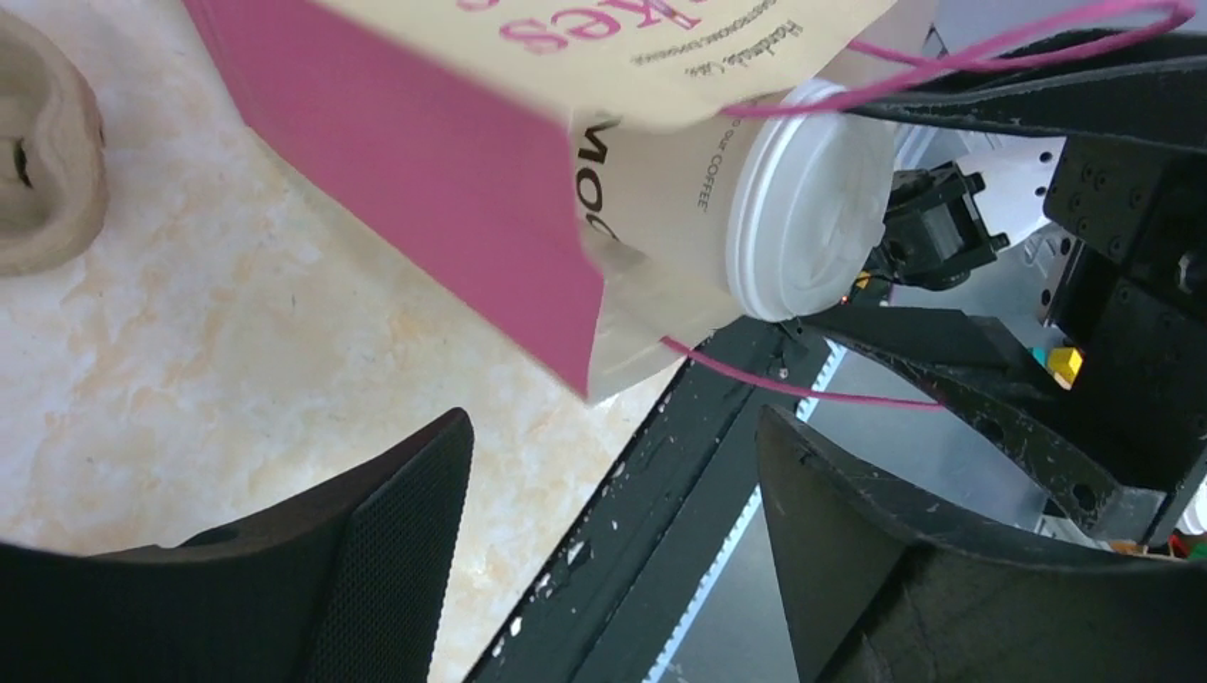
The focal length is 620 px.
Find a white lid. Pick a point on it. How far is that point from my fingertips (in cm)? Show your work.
Where the fingertips would meet: at (613, 421), depth ~ 14.9 cm
White lid: at (814, 184), depth ~ 20.7 cm
Ahead = object depth - fingertip depth = 20.7 - 14.9 = 5.8 cm
Right of the fingertips ~ 6.8 cm
Down from the fingertips ~ -7.2 cm
Straight-line distance = sqrt(ahead**2 + right**2 + down**2) = sqrt(5.8**2 + 6.8**2 + (-7.2)**2) = 11.5 cm
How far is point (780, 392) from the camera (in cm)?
52.5
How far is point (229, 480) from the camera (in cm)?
33.3
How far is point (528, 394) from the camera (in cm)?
42.2
